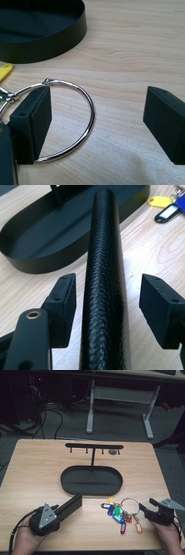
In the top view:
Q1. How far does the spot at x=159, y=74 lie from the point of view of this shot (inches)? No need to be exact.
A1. 7 in

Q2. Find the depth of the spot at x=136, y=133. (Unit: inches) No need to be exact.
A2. 5 in

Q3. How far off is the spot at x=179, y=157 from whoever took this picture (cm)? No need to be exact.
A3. 7 cm

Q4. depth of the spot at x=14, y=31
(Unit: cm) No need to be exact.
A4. 27 cm

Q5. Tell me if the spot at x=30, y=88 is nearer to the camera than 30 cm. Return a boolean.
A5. true

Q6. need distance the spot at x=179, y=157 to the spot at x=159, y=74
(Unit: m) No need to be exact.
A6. 0.12 m

